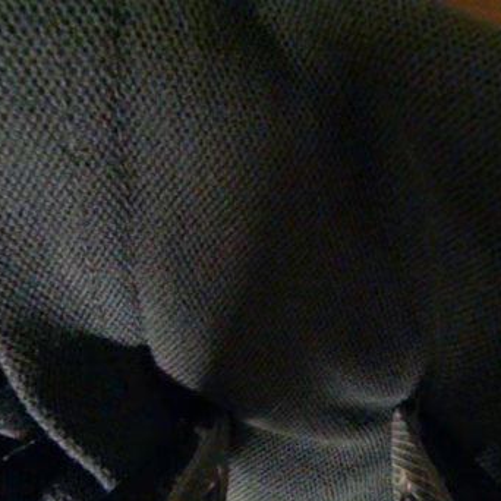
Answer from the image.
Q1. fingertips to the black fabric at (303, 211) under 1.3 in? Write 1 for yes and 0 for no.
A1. 0

